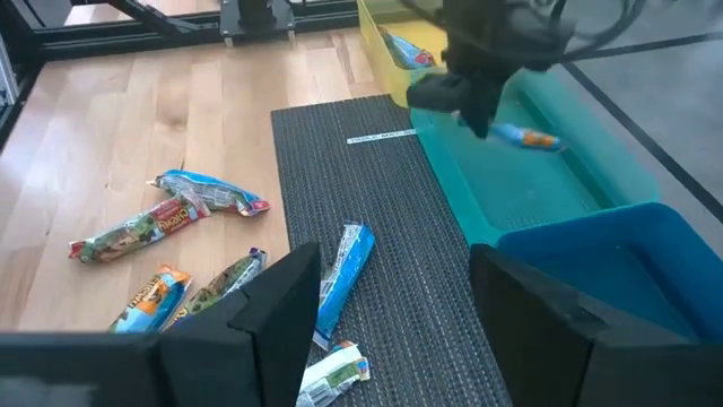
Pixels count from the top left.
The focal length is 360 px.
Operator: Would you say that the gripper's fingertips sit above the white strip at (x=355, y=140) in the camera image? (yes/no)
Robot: No
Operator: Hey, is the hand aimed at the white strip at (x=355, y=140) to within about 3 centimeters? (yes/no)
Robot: No
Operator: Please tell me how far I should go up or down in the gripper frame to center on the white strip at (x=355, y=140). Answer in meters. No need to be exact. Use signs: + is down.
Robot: +0.04
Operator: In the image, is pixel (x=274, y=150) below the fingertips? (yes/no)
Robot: No
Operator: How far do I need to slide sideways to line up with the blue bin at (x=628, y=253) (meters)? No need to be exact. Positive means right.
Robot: +0.27
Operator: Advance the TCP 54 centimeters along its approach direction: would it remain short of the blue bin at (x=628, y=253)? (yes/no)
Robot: No
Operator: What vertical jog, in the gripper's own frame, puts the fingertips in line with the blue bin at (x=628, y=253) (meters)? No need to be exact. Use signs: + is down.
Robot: +0.13
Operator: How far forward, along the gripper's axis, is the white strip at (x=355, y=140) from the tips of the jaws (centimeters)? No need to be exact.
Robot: 39
